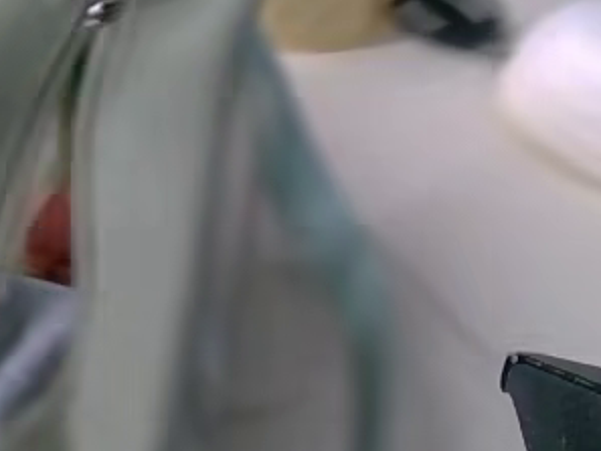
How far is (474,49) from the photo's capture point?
1.579 feet

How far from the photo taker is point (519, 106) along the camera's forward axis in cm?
42.4

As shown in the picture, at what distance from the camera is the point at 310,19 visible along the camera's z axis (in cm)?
46.2

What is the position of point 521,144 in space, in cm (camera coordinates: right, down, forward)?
(10.8, -3.9, 43.1)

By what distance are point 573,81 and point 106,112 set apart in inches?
10.95

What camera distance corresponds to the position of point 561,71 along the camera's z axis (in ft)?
1.34

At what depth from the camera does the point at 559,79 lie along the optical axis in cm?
41.1

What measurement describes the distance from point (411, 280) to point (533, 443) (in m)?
0.25

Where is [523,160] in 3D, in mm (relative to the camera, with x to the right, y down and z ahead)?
(107, -30, 422)

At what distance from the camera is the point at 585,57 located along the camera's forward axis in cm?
40.5

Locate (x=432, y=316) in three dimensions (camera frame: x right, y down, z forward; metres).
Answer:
(0.052, 0.037, 0.336)

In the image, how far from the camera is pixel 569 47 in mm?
408

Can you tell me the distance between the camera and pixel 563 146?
423mm

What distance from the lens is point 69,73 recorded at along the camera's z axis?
0.656 feet
